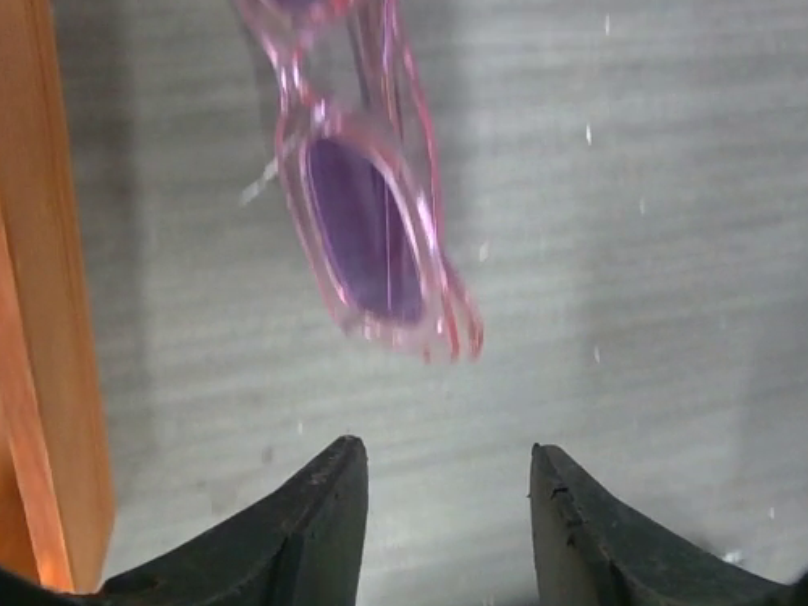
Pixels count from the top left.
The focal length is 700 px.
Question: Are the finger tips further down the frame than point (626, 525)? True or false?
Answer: false

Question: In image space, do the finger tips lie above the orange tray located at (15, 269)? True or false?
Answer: false

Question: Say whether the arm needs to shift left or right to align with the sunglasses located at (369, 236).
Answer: left

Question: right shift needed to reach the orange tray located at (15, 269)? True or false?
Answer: false

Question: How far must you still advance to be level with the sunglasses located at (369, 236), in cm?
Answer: 6.5 centimetres

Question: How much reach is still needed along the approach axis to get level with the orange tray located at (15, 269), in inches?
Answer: 0.6 inches

